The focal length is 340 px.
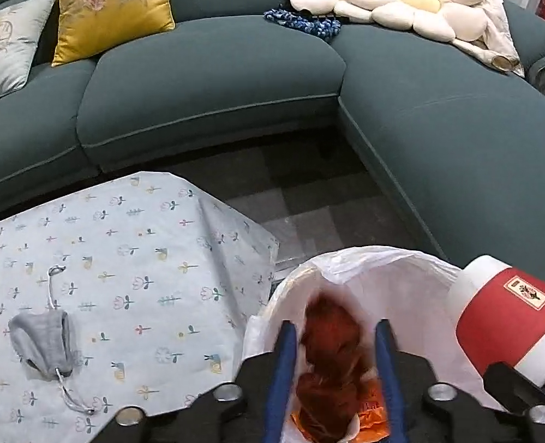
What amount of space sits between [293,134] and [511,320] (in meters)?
1.133

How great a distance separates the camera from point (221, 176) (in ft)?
3.534

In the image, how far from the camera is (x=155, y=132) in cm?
76.0

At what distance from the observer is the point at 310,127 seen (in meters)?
0.948

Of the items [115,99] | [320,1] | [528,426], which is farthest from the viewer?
[320,1]

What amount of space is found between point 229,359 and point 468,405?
250 millimetres

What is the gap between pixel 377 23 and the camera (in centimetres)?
98.9

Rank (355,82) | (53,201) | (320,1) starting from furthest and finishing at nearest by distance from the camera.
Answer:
1. (320,1)
2. (355,82)
3. (53,201)

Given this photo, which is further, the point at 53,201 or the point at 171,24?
the point at 171,24

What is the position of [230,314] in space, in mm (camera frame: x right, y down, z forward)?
(-43, 91, 323)

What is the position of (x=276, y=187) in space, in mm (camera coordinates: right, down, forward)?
(13, -107, 1054)

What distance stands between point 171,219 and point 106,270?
99 mm

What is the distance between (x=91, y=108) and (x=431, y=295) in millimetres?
809

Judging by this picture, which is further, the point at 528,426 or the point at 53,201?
the point at 53,201

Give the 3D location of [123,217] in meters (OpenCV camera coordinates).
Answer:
(-0.189, -0.007, 0.396)

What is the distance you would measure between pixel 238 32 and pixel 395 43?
1.522ft

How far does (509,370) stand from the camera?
0.403 feet

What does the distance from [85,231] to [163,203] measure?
111mm

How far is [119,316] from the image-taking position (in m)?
0.311

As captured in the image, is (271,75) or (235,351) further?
(271,75)

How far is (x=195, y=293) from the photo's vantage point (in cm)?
32.8

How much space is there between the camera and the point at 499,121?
2.012 feet

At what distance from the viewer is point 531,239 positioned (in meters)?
0.441
